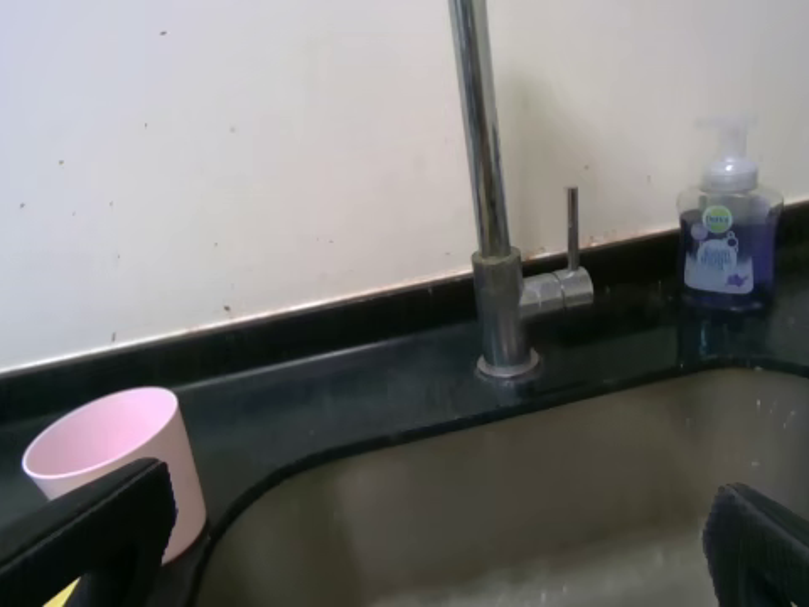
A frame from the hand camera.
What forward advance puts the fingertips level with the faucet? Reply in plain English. The forward offset of the faucet from the gripper's fingertips along the gripper's axis is 30.9 centimetres.
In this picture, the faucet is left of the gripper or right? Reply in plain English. The faucet is positioned to the gripper's right.
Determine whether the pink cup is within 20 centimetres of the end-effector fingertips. no
